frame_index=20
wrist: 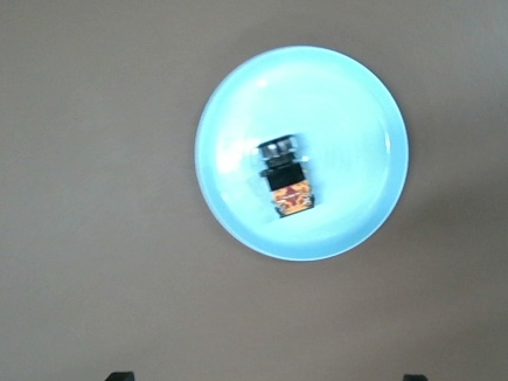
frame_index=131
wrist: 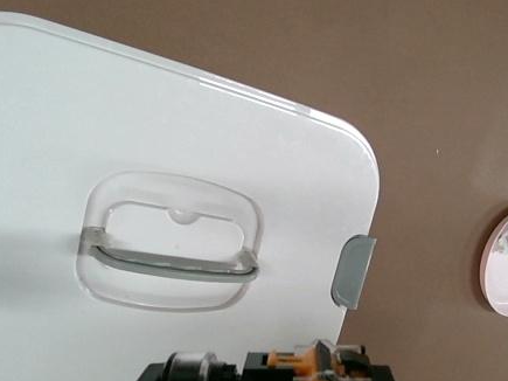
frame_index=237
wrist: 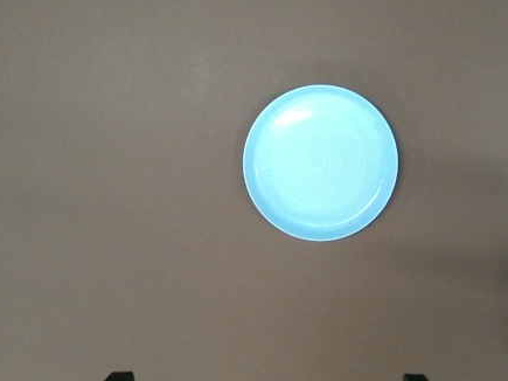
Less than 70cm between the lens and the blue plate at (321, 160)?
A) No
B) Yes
B
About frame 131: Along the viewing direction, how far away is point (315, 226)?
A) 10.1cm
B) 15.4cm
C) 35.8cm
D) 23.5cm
C
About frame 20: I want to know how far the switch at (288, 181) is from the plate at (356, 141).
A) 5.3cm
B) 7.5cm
B
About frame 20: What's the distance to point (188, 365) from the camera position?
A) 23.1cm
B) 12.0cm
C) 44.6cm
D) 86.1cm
C
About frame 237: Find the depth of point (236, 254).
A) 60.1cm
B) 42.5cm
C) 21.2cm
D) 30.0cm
A
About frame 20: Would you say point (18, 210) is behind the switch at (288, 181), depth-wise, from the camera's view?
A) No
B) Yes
B
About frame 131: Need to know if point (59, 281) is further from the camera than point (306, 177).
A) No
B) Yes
A
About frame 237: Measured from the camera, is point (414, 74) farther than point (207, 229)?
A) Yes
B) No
B
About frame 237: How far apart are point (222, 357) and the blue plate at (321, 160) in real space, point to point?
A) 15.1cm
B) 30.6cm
B
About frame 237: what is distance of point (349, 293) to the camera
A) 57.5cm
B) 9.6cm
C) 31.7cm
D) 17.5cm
A
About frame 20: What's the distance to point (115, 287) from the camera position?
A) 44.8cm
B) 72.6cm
A
